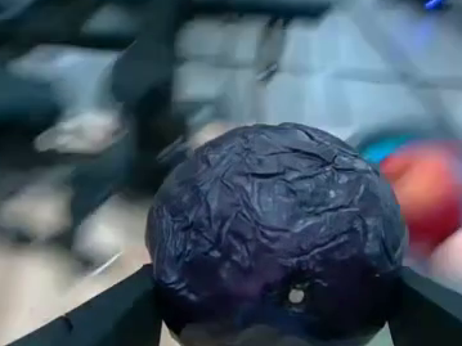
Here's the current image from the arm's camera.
* **the dark purple fruit distance from viewpoint:** 0.083 m
* **jaw alignment to the dark purple fruit:** 0.002 m to the left, 0.019 m up
